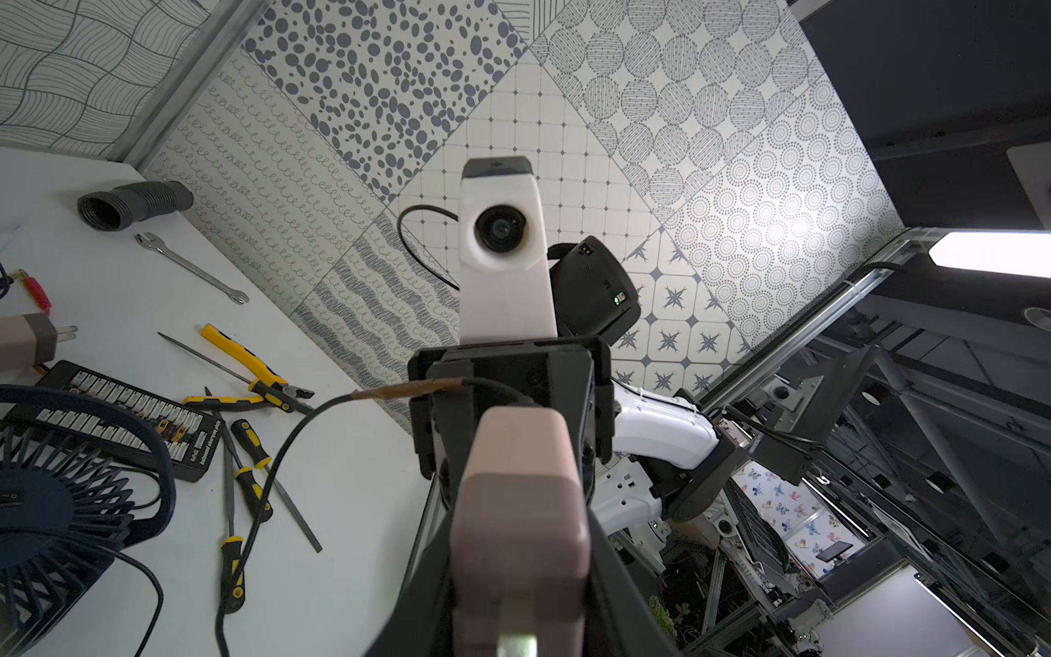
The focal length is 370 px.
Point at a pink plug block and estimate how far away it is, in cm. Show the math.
Position in the image: (521, 511)
Endpoints: (450, 532), (589, 532)
Span in pixels = 589 - 450 = 139 px
Physical span ~ 2.7 cm
Depth = focal length * physical span / span in pixels = 370 * 2.7 / 139 = 7.2 cm
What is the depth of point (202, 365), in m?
0.47
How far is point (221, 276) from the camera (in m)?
0.60
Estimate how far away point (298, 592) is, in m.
0.38
